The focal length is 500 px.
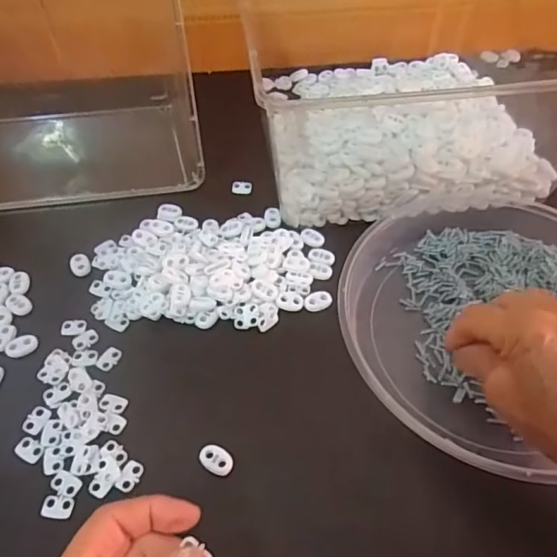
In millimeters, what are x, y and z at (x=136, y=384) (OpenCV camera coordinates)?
(-103, 77, 366)

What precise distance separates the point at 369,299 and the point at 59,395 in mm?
245

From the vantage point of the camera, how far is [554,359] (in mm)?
262

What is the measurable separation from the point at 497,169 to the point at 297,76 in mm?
281

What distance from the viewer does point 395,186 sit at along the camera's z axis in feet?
1.402

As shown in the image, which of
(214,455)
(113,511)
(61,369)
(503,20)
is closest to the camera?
(113,511)

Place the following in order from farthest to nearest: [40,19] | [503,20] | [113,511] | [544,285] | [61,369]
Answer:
[503,20], [40,19], [544,285], [61,369], [113,511]

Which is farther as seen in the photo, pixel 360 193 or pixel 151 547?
pixel 360 193

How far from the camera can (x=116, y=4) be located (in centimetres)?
56.9

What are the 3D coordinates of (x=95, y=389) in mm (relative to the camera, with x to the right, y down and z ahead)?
(-130, 79, 359)

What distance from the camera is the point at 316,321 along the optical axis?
401 millimetres

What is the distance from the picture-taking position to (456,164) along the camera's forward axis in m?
0.424

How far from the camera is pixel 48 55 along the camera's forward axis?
1.926 feet

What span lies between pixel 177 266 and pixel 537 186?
327 millimetres

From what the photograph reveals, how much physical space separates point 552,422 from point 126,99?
0.530 m

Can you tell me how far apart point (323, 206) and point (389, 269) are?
7.8 cm

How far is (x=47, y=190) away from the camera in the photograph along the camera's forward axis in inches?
22.97

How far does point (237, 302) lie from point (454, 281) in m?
0.180

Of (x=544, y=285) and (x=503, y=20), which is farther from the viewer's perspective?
(x=503, y=20)

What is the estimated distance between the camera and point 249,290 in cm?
40.1

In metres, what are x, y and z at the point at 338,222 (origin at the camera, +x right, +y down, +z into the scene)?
(0.054, -0.051, 0.456)

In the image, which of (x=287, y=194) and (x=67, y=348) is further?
(x=287, y=194)

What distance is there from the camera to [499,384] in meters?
0.283
